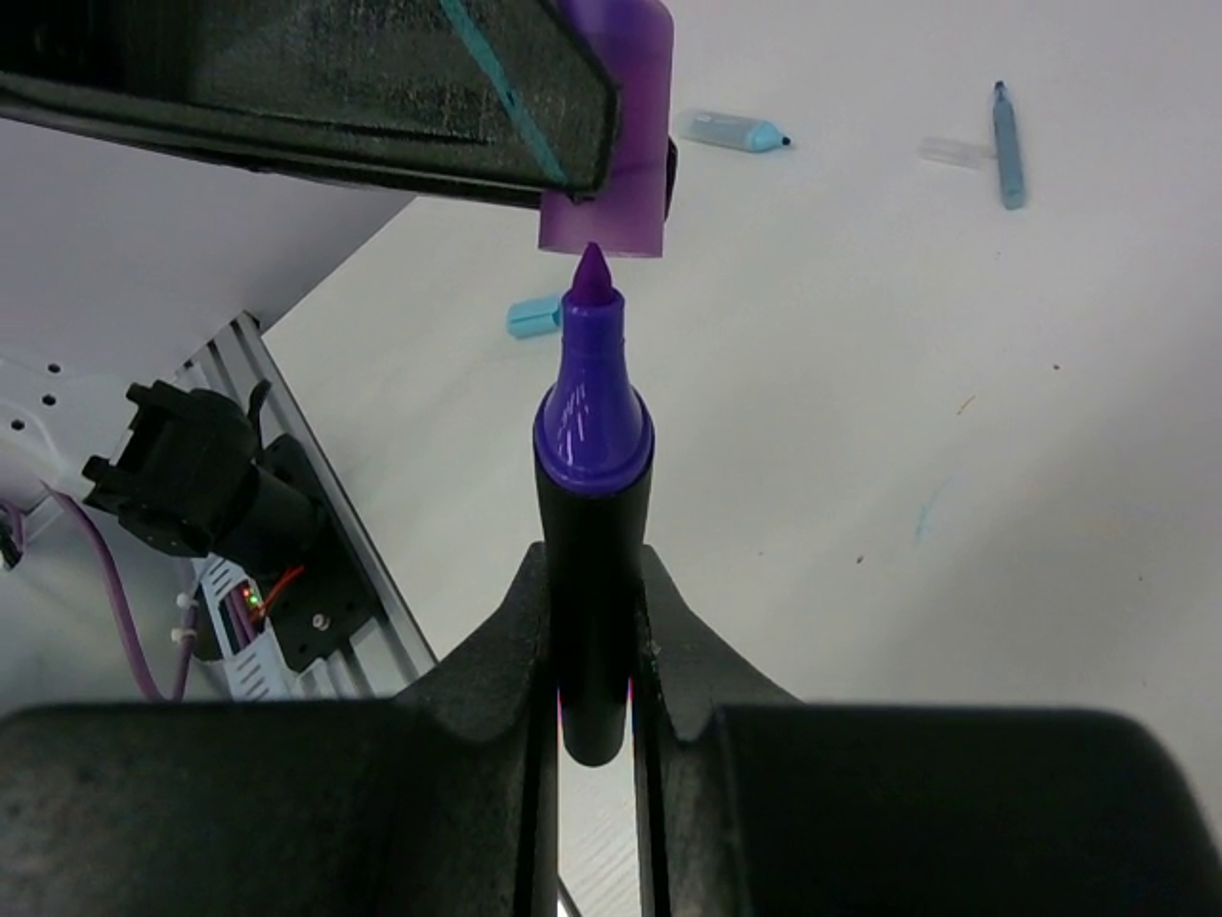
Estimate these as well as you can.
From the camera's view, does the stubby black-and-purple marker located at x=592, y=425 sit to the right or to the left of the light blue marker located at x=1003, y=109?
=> left
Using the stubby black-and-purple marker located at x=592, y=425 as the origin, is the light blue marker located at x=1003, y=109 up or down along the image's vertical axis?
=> up
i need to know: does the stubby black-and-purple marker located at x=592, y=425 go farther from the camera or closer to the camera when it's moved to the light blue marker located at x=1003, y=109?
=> farther
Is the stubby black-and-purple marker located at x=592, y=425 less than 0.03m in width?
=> yes
